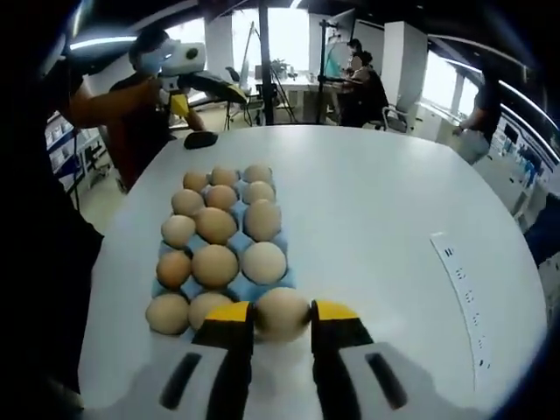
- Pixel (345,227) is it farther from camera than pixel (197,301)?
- yes
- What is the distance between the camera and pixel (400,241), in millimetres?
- 224 mm
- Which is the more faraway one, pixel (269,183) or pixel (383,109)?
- pixel (383,109)
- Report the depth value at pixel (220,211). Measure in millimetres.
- 190 mm
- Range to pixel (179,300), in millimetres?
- 133 mm
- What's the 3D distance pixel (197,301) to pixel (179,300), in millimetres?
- 25 mm
